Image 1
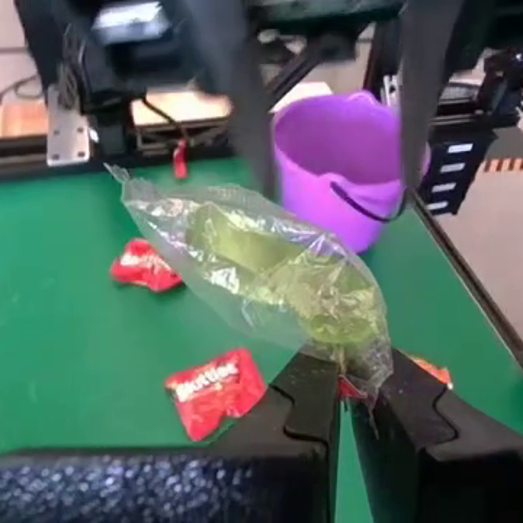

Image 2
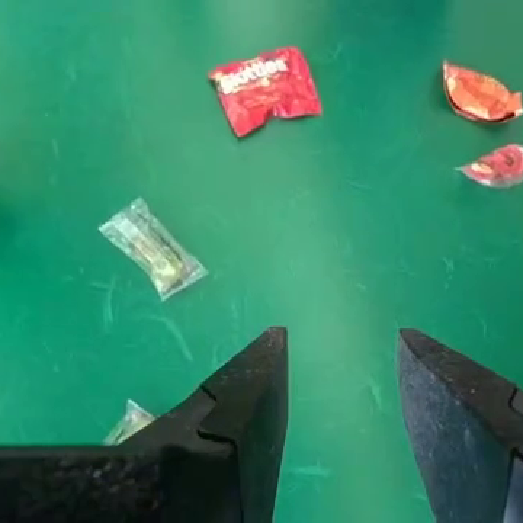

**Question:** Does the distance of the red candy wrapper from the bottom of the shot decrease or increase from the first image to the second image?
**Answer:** increase

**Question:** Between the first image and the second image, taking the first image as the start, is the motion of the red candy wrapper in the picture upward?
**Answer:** yes

